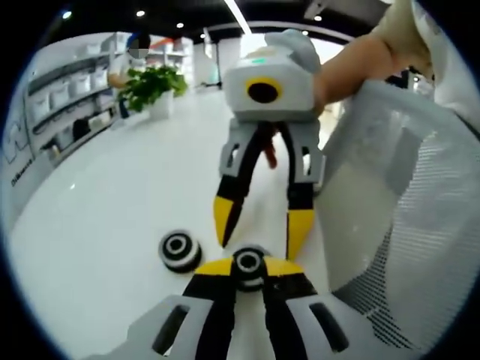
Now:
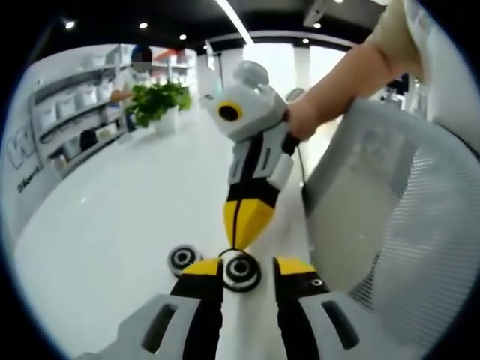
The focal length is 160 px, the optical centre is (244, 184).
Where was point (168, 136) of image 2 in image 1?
[162, 121]
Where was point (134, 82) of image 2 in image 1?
[130, 67]
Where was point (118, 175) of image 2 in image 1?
[109, 159]
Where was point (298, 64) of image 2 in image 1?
hidden
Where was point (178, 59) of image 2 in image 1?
[174, 47]
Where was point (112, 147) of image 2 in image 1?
[106, 133]
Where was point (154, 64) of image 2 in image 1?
[150, 51]
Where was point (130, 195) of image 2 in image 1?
[121, 179]
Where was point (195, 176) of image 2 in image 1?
[190, 159]
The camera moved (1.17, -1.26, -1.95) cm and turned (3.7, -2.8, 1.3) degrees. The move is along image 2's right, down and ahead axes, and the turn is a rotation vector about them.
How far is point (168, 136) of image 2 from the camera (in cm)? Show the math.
Same point in image 1: (162, 121)
Lens distortion: too large to triangulate
Depth ≈ 67.8 cm
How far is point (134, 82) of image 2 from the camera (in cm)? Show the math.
Same point in image 1: (130, 67)
Lens distortion: too large to triangulate
Depth ≈ 92.2 cm
